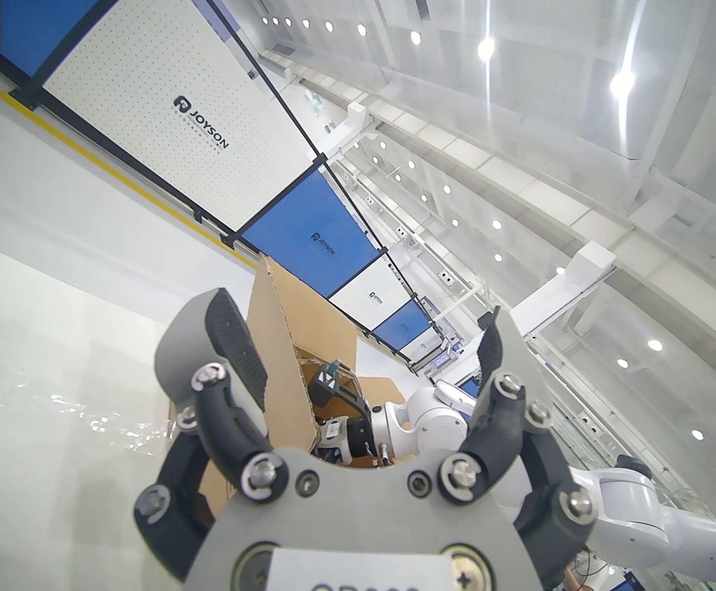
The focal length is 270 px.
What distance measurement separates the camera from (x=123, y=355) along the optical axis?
35.6cm

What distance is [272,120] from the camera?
1.927 meters

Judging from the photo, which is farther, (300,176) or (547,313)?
(547,313)

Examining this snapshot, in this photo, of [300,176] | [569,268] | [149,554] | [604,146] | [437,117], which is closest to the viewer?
[149,554]

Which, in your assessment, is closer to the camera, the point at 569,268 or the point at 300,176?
the point at 300,176

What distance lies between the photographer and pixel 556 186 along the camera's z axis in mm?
6017

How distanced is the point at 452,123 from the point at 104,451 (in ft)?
30.082

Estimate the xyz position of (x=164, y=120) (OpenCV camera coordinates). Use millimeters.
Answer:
(-1305, -1139, 1640)

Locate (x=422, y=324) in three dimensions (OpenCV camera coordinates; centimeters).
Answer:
(113.4, 56.1, 530.2)

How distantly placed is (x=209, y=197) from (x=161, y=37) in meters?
1.004

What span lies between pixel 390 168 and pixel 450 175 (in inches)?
81.98

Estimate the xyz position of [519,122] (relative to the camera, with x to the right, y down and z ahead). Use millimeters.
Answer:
(3485, -3926, 5829)

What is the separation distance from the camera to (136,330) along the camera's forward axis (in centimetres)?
39.7

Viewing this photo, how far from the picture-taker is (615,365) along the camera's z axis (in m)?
7.336

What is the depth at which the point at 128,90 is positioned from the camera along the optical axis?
1454 mm

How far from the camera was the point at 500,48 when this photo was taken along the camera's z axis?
5.037 m

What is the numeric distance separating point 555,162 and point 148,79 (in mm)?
7212

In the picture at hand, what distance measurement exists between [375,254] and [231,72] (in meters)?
2.265

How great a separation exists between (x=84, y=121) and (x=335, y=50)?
8.690m

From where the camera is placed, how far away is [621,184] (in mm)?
4873

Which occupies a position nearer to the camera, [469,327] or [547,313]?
[547,313]

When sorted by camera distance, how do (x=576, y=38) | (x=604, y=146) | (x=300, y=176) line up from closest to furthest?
(x=300, y=176)
(x=576, y=38)
(x=604, y=146)

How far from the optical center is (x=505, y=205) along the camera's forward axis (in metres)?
7.002
